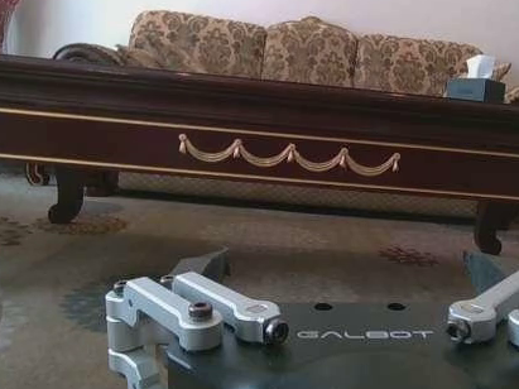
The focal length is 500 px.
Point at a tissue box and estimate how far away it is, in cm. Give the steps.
Pixel: (465, 89)
Endpoints: (445, 86), (505, 92)
Size in pixels = sqrt((505 - 445)^2 + (92 - 86)^2) = 60 px
True size: about 16.1 cm
Distance from the camera = focal length * true size / size in pixels = 500 * 16.1 / 60 = 134.2 cm
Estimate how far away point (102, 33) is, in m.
3.031
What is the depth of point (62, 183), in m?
1.658
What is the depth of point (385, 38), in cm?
286.9
